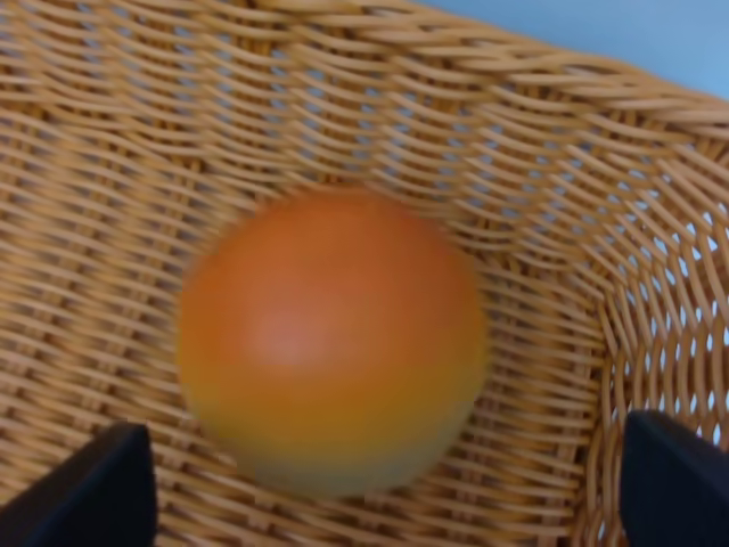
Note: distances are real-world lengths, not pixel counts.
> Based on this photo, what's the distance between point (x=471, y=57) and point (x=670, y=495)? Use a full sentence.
Between point (x=471, y=57) and point (x=670, y=495), the distance is 117 mm.
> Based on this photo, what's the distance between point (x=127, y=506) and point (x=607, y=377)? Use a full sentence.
Between point (x=127, y=506) and point (x=607, y=377), the distance is 161 mm.
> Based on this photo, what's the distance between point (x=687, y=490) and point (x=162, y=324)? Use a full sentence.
Between point (x=687, y=490) and point (x=162, y=324), the distance is 153 mm.
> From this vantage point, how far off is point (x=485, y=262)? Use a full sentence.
The depth of point (x=485, y=262) is 231 mm.
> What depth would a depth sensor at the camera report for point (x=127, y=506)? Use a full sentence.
Measured from the camera, point (x=127, y=506) is 112 mm away.
